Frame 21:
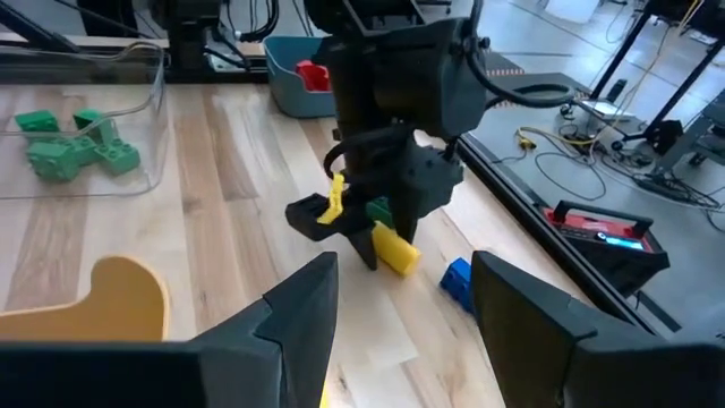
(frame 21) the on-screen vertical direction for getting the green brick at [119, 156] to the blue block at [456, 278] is down
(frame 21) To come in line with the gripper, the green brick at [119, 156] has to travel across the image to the right.
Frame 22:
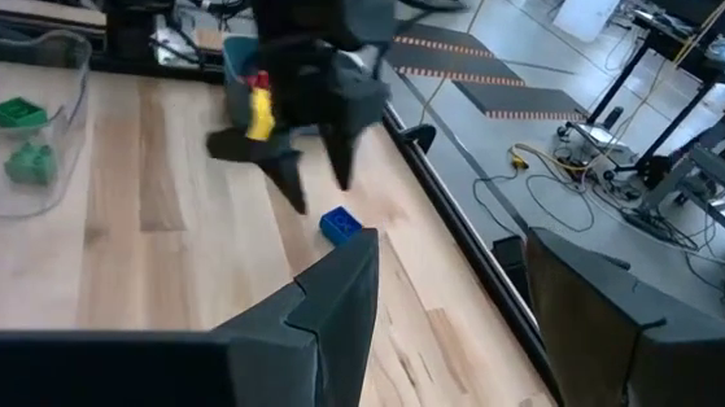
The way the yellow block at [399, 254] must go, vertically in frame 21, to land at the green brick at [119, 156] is up.
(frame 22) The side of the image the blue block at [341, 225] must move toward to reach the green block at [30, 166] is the left.
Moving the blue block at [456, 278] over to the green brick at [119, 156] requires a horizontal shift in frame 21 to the left.
